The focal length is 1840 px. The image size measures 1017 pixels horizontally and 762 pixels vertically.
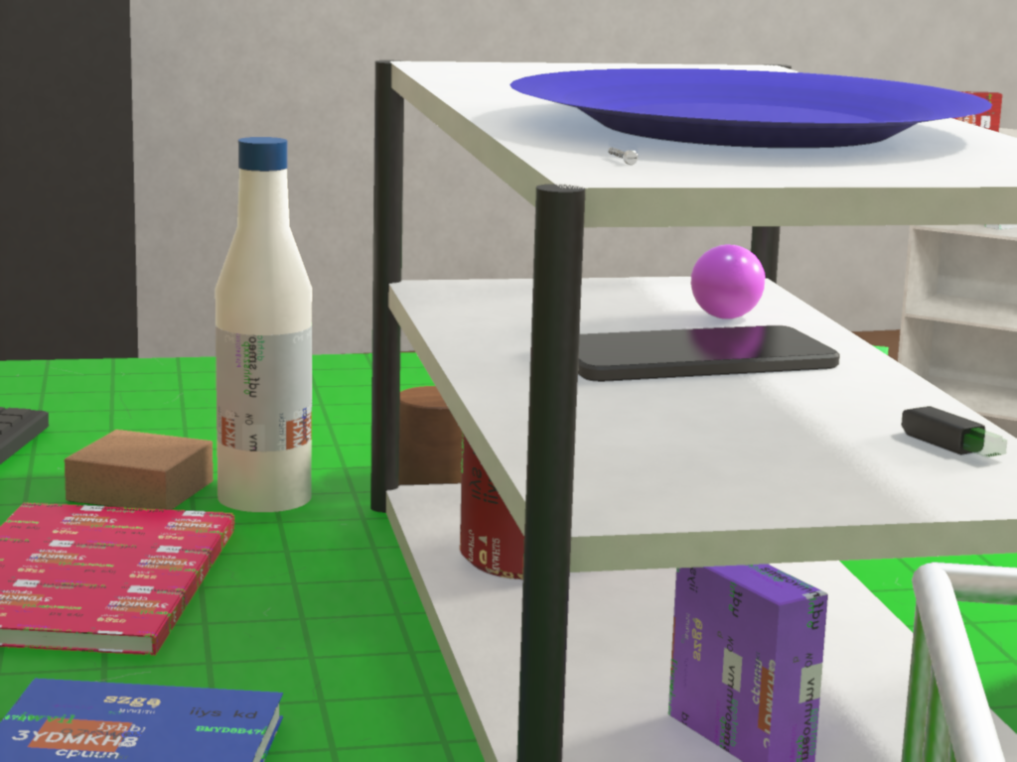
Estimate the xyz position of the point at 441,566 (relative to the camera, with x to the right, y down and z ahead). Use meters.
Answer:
(-0.038, 0.105, 1.038)

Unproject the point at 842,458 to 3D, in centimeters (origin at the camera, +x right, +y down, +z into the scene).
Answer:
(14.7, 3.4, 80.7)

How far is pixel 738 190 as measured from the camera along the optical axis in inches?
26.65

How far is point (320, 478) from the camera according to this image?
1.229 meters

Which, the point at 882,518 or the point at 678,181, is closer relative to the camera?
the point at 678,181

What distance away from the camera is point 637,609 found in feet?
3.230

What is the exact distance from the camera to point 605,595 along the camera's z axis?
1.002m

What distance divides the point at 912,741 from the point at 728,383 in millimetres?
344

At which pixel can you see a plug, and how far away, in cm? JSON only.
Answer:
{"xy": [951, 432], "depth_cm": 81.7}

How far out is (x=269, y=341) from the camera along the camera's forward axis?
1.132 m

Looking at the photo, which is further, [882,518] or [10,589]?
[10,589]

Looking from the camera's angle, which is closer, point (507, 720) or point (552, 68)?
point (507, 720)

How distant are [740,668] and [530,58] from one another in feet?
12.125

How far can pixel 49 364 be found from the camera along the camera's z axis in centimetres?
149.0

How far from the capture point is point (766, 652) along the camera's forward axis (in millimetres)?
792

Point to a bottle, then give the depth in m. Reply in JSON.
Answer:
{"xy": [263, 345], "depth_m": 1.132}

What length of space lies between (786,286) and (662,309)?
12.211 feet

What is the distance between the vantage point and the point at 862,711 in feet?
2.854

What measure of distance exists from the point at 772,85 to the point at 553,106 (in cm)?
11.1
